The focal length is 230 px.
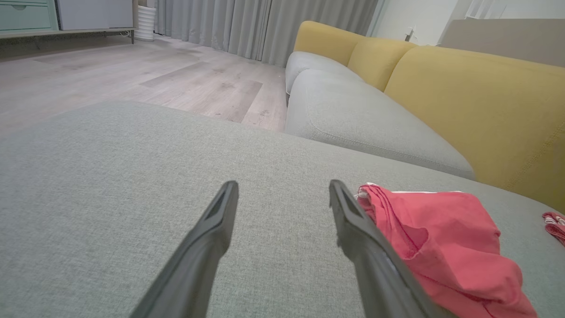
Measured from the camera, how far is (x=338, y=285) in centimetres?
18.6

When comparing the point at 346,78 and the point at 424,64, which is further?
the point at 346,78

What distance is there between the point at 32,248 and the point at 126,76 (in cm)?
177.4

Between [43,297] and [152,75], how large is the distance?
75.46 inches

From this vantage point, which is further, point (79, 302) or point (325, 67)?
point (325, 67)

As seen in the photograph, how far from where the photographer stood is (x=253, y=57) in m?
3.484

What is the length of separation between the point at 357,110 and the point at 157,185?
0.689m

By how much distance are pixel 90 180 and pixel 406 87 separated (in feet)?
4.863

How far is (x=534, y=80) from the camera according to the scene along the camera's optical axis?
0.647m

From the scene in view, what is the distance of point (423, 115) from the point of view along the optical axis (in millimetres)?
1088

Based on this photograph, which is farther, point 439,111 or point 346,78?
point 346,78

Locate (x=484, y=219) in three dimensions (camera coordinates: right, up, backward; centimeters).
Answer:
(21.5, -6.5, -23.4)

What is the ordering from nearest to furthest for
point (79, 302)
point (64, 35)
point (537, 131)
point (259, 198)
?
point (79, 302) < point (259, 198) < point (537, 131) < point (64, 35)

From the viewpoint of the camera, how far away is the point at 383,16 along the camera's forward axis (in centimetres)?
279.6

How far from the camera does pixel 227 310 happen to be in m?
0.154

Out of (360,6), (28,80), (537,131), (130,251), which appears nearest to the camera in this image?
(130,251)

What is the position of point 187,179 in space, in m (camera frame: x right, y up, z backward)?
(-0.105, -0.023, -0.252)

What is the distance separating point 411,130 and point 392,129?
8.9 centimetres

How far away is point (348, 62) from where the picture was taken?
8.637 feet

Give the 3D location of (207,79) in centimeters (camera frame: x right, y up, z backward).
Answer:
(-64.1, 67.7, -197.6)

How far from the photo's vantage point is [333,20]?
3.241 meters

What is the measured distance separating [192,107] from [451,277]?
145.3 centimetres

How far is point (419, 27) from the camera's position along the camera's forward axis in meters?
1.931
